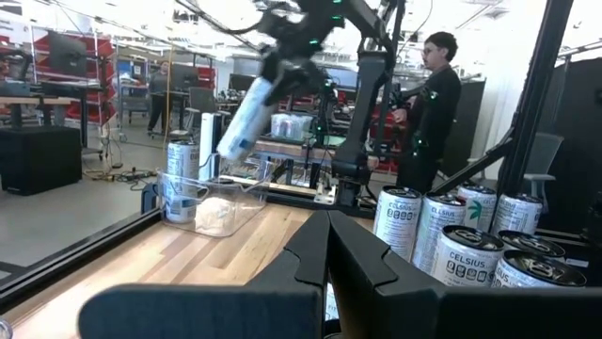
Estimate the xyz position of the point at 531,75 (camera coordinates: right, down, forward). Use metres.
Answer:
(0.497, -0.209, 0.655)

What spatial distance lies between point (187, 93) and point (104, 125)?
1.287 metres

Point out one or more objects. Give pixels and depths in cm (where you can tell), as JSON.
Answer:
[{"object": "tilted soda can", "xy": [243, 121], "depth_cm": 53.3}, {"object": "person", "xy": [428, 104]}]

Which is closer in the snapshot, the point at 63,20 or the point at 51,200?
the point at 51,200

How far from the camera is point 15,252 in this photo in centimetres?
195.7

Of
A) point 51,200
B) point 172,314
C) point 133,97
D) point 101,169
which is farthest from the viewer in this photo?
point 133,97

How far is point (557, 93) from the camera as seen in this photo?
8.177 ft

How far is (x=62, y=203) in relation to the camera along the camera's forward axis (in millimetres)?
2768

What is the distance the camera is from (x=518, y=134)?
680 millimetres

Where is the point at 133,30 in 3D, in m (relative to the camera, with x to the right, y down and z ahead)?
(-2.623, -2.182, 4.658)

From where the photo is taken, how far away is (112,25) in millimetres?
4521

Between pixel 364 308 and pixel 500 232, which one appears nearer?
pixel 364 308

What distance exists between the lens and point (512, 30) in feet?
10.413

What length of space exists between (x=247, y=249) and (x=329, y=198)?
333 millimetres

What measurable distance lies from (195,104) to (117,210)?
8.286 feet

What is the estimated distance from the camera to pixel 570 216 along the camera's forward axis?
2.129 meters

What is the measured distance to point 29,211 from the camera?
8.354ft

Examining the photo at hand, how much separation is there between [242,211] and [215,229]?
8.9 cm
